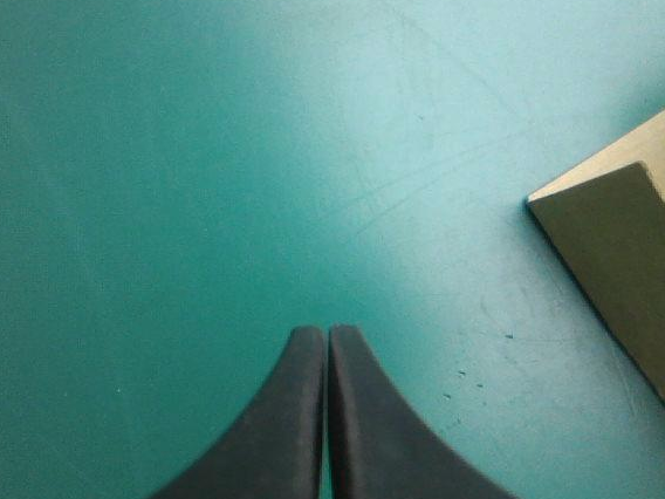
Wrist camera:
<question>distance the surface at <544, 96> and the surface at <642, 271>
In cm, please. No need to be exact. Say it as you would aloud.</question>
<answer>Eleven centimetres.</answer>
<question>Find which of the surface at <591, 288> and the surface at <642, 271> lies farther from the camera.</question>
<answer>The surface at <591, 288>.</answer>
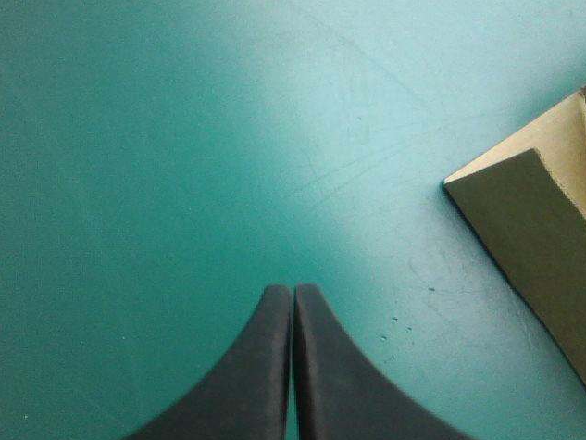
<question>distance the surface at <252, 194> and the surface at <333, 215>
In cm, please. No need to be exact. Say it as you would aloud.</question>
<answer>Six centimetres.</answer>
